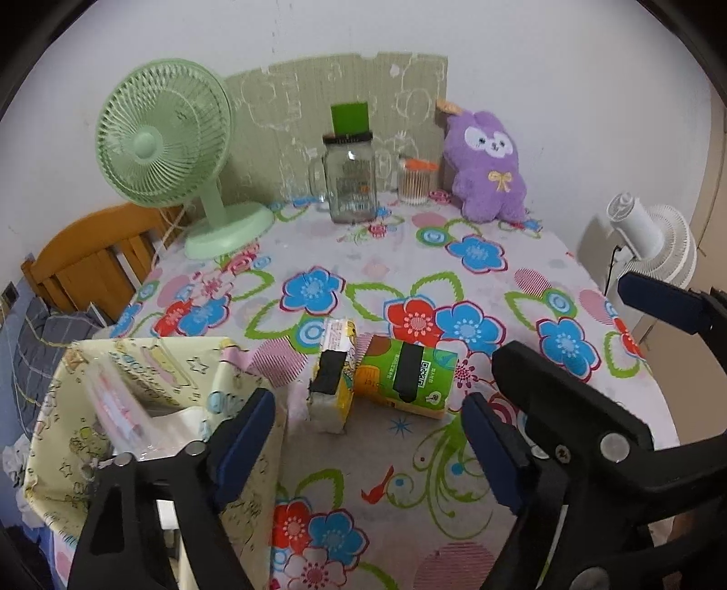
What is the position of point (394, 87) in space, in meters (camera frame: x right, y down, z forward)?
(0.049, -0.402, 0.366)

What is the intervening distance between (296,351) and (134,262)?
2.076 feet

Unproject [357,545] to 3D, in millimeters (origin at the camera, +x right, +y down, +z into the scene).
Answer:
(-6, 148, 138)

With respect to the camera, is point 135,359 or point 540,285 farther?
point 540,285

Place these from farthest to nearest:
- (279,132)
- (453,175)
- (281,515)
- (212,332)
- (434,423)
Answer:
(453,175) → (279,132) → (212,332) → (434,423) → (281,515)

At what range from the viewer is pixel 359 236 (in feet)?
1.277

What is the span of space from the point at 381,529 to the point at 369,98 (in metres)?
0.575

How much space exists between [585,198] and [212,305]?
0.827m

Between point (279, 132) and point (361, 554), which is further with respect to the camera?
point (279, 132)

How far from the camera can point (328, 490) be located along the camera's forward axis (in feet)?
0.545

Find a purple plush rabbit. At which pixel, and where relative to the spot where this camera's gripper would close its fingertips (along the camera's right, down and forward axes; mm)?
(489, 173), offset (192, -261, 235)

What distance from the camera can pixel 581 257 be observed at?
0.636m

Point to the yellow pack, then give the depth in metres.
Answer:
(334,386), 0.170 metres

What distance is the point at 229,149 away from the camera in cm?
27.8

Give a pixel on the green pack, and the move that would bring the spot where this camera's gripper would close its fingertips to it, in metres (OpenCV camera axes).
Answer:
[405,377], offset (0.028, 0.009, 0.069)

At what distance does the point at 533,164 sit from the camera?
1.507 feet

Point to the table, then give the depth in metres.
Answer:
(455, 454), 0.179 metres

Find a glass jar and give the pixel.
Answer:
[352, 182]

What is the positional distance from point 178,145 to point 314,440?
0.349 m

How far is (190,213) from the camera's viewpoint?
50.4 centimetres

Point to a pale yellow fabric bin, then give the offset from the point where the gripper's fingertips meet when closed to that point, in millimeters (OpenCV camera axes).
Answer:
(170, 369), offset (-130, 0, 21)

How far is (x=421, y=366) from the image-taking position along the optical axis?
0.206 m

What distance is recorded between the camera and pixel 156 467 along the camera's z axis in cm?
6.0
